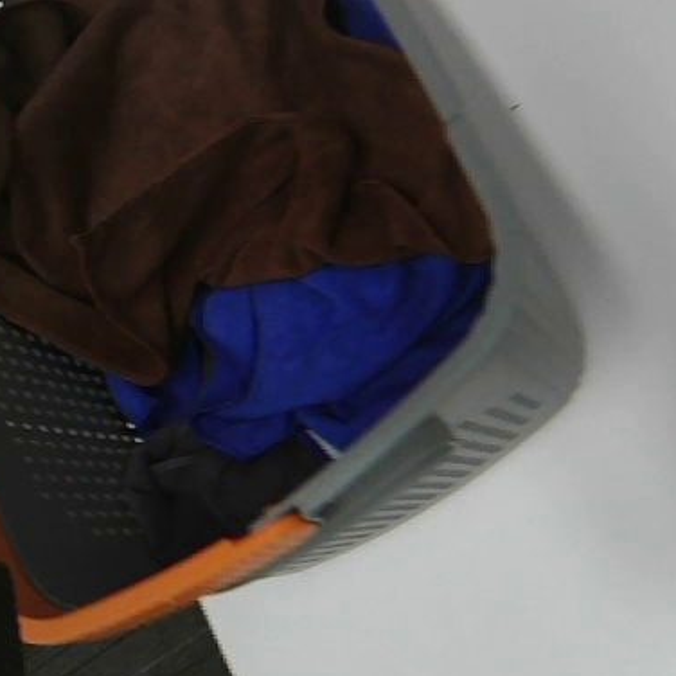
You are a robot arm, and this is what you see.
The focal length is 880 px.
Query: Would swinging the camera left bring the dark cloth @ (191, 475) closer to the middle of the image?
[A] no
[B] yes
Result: [B] yes
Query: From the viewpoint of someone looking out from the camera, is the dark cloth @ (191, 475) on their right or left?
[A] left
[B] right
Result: [A] left
